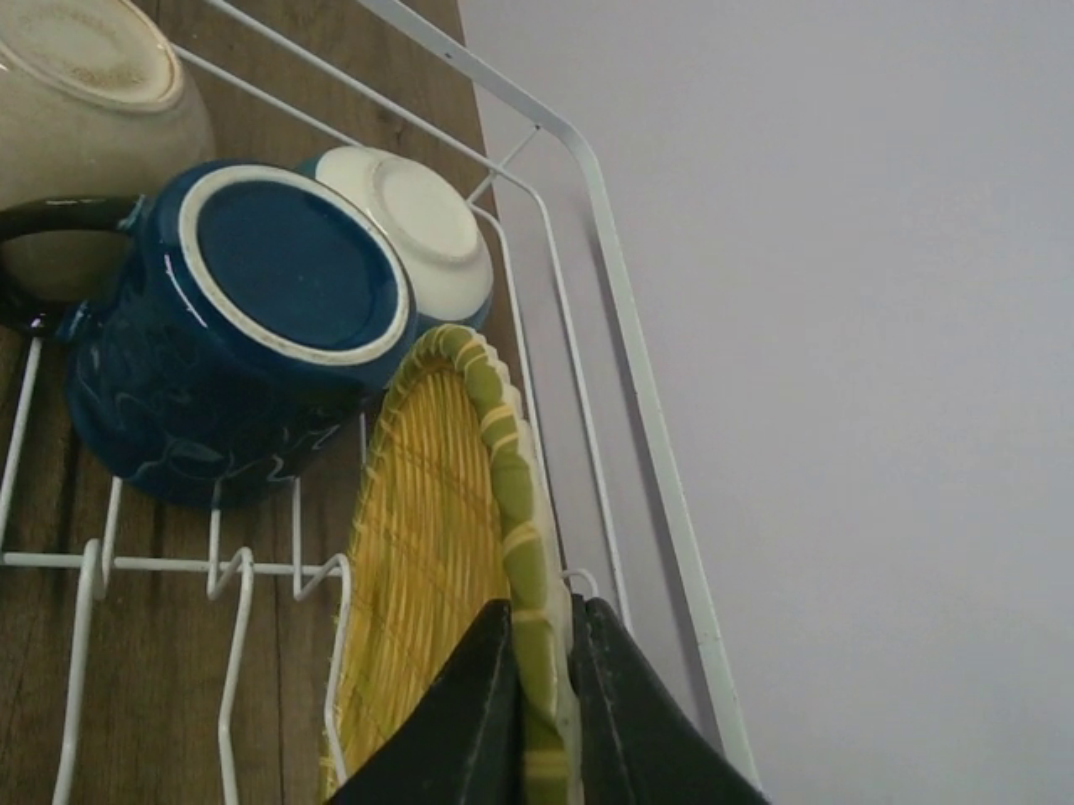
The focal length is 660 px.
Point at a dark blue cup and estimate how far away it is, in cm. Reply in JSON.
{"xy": [255, 314], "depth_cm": 17.3}
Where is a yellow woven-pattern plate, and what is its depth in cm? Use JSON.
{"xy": [453, 520], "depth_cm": 14.9}
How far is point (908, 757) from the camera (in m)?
0.240
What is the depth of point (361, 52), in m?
0.443
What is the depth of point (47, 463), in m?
0.214
